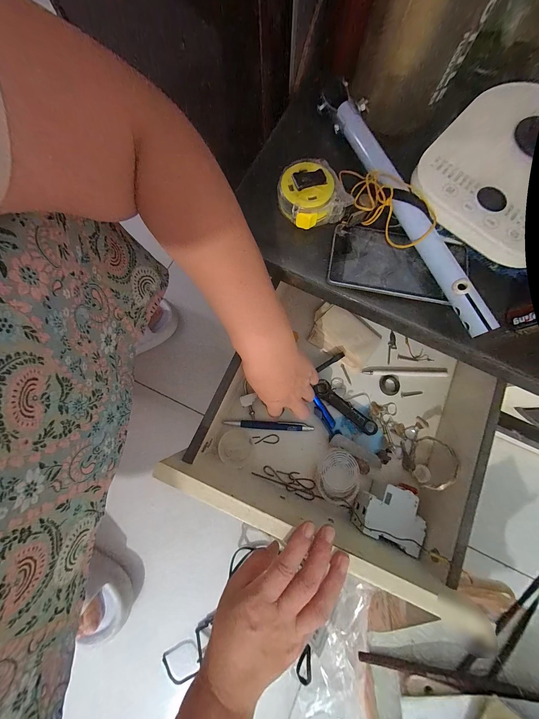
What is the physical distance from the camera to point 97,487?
22.9 centimetres

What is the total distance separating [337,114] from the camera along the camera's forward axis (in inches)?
10.88

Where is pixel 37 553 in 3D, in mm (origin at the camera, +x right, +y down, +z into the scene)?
(-166, 139, 173)

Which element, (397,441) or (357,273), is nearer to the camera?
(357,273)

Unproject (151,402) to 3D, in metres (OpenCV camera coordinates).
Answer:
(-0.242, 0.088, 0.496)

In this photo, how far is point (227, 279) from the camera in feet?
0.664

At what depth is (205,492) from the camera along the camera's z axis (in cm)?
23.7

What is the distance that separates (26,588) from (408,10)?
640 millimetres

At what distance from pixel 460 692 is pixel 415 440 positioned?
275mm

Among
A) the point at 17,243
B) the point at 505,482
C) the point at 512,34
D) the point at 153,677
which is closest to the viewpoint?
the point at 17,243

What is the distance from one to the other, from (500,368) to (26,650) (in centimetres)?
45.4

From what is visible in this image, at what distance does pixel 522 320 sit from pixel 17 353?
413 mm

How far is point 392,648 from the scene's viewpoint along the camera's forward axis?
0.973 ft

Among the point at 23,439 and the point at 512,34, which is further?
the point at 512,34

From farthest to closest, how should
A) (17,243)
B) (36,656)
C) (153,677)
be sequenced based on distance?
(153,677)
(36,656)
(17,243)

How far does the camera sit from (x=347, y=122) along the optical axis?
0.914 ft

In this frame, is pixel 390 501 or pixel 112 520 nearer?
pixel 390 501

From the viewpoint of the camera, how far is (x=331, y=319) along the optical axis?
0.384 meters

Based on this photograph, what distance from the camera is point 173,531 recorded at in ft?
1.589

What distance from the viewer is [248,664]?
20.6cm

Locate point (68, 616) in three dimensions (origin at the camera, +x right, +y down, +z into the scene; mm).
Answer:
(-169, 216, 203)

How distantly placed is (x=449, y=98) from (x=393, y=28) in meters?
0.151

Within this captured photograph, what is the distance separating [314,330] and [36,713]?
0.443m
